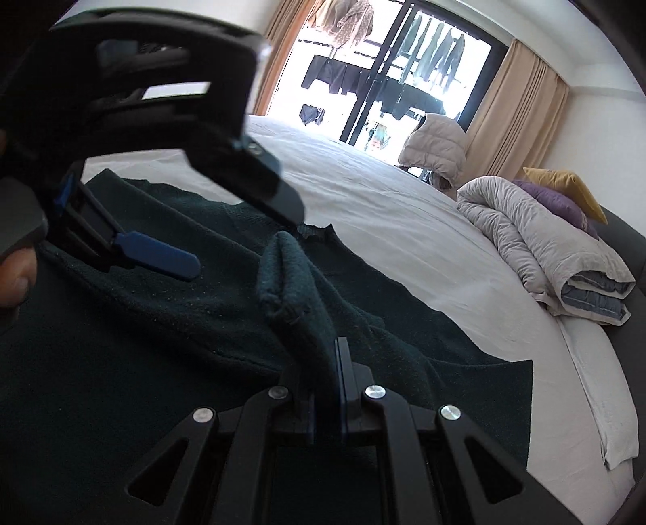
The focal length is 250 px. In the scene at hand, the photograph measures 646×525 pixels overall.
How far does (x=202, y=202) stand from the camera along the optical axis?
255 millimetres

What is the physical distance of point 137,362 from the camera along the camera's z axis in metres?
0.113

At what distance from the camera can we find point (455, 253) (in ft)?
1.651

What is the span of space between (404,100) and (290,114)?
4.991ft

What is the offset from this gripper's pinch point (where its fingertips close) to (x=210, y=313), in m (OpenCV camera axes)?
(-0.080, -0.012, 0.031)

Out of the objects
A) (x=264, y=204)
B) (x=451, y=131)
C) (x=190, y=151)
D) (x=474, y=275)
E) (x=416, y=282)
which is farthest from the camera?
(x=451, y=131)

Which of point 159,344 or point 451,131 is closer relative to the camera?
point 159,344

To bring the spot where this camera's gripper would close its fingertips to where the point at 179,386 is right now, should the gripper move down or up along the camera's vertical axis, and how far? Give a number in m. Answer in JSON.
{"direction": "down", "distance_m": 0.026}

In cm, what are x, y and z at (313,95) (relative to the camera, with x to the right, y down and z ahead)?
(-12.3, -248.5, 267.5)

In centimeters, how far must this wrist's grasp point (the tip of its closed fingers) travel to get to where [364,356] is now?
5.3

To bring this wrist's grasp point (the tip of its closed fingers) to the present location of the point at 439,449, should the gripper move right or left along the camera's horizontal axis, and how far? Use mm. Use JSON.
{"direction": "right", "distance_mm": 33}

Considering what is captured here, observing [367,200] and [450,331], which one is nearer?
[450,331]

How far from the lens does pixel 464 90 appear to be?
64.33 inches

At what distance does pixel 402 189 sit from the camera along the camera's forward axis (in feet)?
2.601

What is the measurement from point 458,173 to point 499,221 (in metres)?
1.059

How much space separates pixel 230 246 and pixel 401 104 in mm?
3001

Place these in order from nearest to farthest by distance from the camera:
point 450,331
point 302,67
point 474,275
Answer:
point 450,331 → point 474,275 → point 302,67

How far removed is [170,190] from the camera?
0.247m

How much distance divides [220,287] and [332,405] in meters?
0.139

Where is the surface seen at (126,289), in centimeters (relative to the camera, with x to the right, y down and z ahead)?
(-14.3, 0.7, 13.9)

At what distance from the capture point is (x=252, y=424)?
0.060 meters

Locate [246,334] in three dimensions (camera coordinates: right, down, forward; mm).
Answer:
(-52, 38, 160)

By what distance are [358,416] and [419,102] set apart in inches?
121.23

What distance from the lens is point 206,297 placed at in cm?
17.1

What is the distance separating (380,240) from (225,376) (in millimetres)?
310

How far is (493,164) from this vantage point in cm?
161.2
